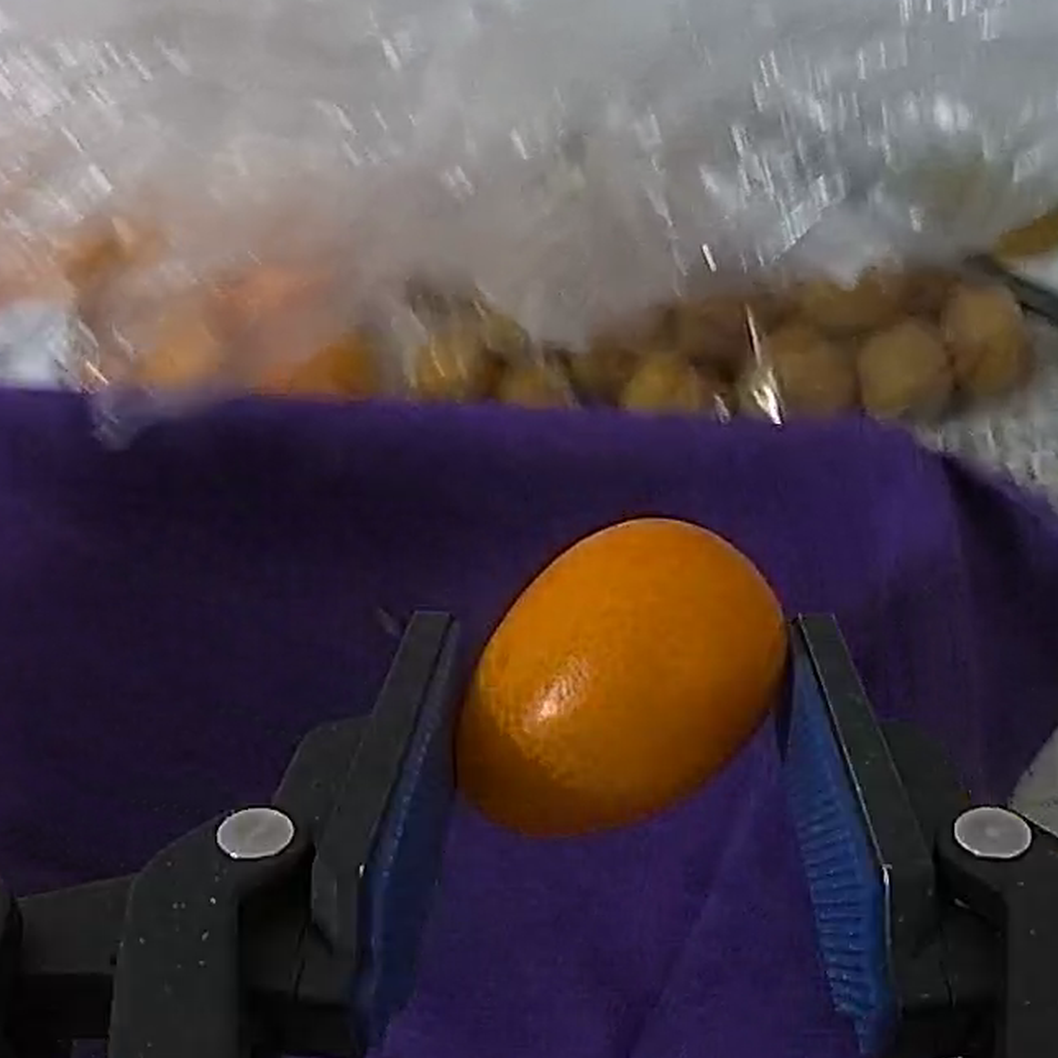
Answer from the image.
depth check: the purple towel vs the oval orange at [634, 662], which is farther purple towel
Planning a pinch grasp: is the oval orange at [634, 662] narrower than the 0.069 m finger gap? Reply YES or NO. YES.
